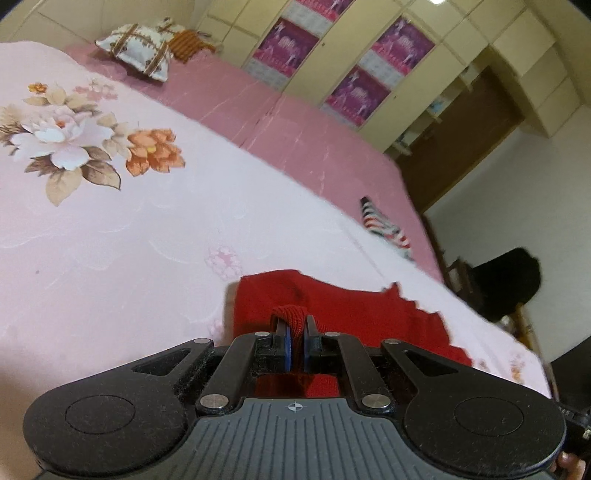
Where along the depth axis is the red knit garment @ (344, 310), counting from the camera? Roughly is fine. Answer in a sentence.

I'd say 10 inches.

Which lies at a shorter distance from the camera: the floral bedsheet @ (111, 229) or the striped folded cloth @ (384, 225)? Answer in a sentence.

The floral bedsheet is nearer the lens.

Say the depth of point (349, 119). Roughly is fine. Tell me briefly.

Around 90 inches.

From where the camera stands, is point (475, 231) or the pink blanket @ (296, 122) closer? Tell me briefly.

Should be the pink blanket @ (296, 122).

Which of point (363, 118) and point (181, 124) is at the front, depth-wise? Answer in a sentence.

Point (181, 124) is the nearer one.

Taking point (205, 225) as the closer one, how much farther is point (438, 253)? Roughly is fine. Answer in a sentence.

Point (438, 253) sits 110 inches further back.

how about point (115, 282), is it farther than 8 inches from the camera

No.

